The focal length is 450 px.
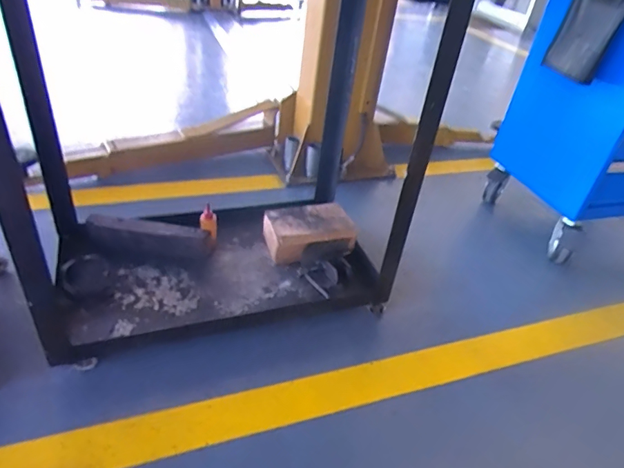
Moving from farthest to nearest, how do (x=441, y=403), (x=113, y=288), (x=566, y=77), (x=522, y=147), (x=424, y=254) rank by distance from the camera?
(x=424, y=254) → (x=522, y=147) → (x=566, y=77) → (x=113, y=288) → (x=441, y=403)

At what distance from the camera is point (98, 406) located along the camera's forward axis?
40.12 inches

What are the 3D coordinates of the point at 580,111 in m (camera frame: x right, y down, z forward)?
(0.784, -0.357, 1.315)

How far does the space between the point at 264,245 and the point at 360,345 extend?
1.332 ft

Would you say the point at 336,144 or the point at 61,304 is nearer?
the point at 61,304

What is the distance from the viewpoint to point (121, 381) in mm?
1029

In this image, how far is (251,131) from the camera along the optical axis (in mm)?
1885

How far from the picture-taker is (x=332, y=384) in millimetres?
1020

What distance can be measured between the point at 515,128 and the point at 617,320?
694 mm

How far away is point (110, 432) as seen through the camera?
91.5cm

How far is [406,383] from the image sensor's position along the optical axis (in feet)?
3.523

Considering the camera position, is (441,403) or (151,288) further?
(151,288)

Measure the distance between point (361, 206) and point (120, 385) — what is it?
104.4 centimetres

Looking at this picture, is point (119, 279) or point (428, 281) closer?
point (119, 279)

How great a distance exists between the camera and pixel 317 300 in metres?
1.160

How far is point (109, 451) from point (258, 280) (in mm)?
517

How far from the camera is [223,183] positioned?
168.9 centimetres

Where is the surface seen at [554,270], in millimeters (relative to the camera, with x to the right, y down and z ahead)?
(952, 145, 1770)

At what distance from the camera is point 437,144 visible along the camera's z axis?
205.7cm

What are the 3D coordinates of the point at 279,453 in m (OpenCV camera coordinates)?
(-0.068, 0.454, 0.932)

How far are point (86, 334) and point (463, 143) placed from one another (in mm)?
1734

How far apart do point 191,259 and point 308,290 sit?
347 mm

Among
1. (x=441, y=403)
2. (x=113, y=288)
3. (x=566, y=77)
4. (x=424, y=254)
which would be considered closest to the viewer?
(x=441, y=403)
